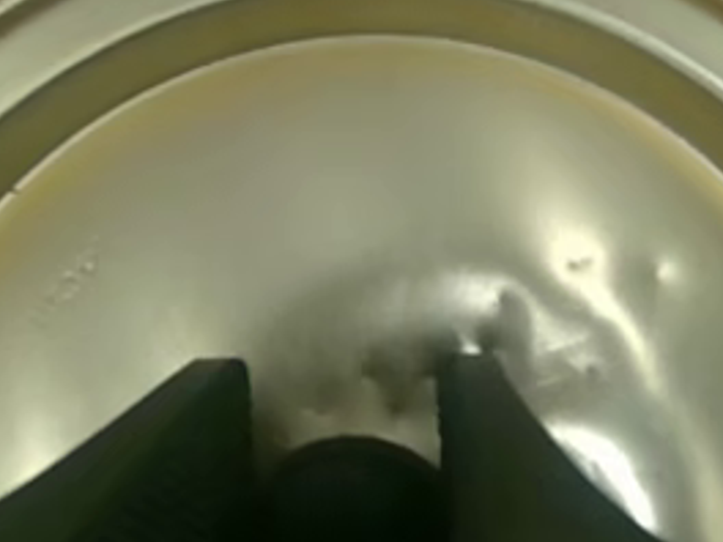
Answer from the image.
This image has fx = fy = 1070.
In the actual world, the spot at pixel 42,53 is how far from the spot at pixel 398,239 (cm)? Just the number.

6

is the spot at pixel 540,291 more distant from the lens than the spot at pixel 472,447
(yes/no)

yes

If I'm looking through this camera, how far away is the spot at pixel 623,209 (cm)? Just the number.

14

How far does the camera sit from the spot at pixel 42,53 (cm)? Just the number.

15

